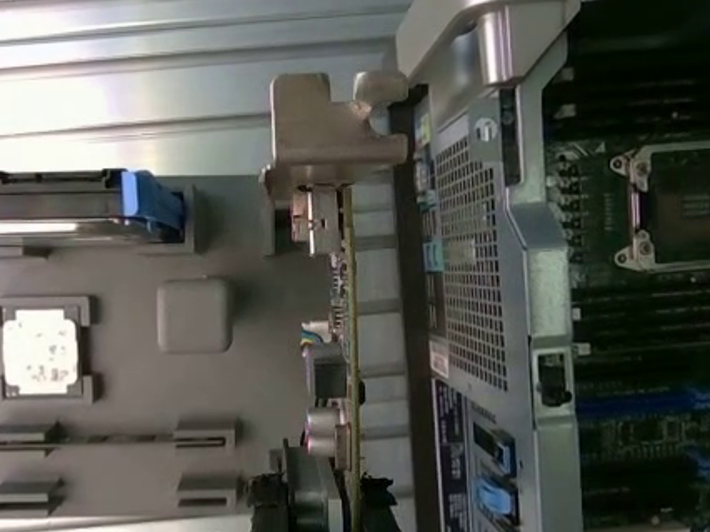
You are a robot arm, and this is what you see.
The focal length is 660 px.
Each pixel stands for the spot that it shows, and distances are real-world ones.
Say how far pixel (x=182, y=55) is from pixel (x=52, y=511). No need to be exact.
28 cm.
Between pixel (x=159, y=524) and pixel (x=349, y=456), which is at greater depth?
Pixel (x=159, y=524).
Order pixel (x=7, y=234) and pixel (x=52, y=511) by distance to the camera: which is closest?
Pixel (x=7, y=234).
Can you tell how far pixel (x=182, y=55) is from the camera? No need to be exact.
40 cm.
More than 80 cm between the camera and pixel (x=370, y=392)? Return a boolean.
False
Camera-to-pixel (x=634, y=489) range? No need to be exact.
41 cm.
